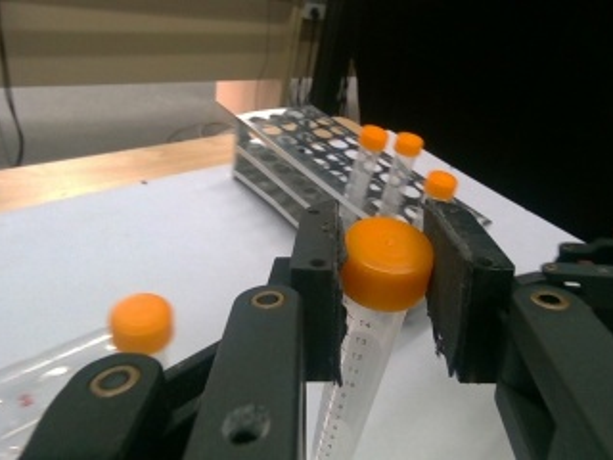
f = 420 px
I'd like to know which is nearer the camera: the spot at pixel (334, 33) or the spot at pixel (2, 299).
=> The spot at pixel (2, 299).
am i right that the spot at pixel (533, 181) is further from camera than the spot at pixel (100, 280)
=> Yes.
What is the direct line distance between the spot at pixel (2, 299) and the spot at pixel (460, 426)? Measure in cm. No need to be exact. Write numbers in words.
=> Thirty-two centimetres.
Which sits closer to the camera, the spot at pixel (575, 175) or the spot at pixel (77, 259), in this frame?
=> The spot at pixel (77, 259).
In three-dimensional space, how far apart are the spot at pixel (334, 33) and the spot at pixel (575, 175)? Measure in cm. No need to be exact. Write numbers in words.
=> Ninety-two centimetres.
